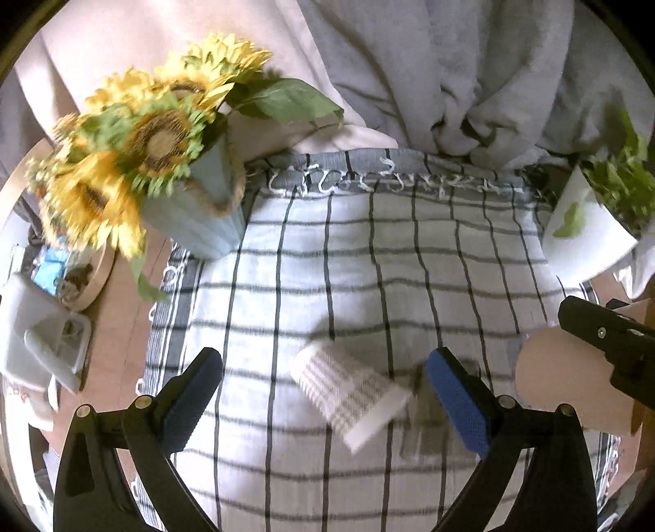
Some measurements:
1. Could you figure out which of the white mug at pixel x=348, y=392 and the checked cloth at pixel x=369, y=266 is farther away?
the checked cloth
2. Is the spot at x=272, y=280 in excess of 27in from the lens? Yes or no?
no
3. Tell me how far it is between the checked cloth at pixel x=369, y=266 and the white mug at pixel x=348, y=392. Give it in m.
0.166m
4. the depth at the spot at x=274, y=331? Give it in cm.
27.1cm
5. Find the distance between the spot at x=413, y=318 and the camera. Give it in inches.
10.5in
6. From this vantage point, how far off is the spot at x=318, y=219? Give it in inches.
13.6in
